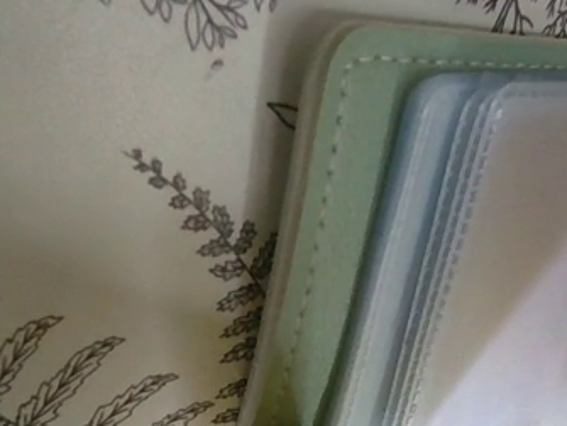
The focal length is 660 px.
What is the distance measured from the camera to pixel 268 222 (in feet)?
0.257

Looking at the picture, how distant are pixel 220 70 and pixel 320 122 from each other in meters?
0.012

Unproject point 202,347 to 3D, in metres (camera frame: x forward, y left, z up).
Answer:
(0.080, 0.010, -0.016)

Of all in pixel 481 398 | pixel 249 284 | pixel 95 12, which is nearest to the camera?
pixel 95 12

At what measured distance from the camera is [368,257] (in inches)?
3.29

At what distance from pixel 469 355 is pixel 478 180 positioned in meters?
0.031

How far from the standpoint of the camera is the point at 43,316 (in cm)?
6.7

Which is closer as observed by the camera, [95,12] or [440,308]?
[95,12]

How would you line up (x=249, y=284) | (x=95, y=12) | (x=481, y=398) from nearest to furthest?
(x=95, y=12), (x=249, y=284), (x=481, y=398)

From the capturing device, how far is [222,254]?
76 millimetres

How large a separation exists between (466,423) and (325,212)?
0.178ft

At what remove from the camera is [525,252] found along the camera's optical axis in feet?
0.324

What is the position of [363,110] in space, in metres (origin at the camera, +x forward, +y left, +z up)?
(0.074, -0.009, 0.011)

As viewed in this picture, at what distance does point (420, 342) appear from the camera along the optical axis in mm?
94

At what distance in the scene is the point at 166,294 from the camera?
0.243ft

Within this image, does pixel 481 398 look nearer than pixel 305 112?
No

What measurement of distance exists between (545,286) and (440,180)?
0.036 m

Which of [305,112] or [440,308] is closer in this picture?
[305,112]

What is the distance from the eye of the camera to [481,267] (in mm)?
94

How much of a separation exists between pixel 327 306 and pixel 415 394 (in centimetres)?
2.6

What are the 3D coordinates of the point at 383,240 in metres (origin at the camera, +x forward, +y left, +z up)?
(0.083, -0.013, -0.004)

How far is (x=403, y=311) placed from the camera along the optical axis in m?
0.089

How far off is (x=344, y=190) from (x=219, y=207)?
0.049 feet
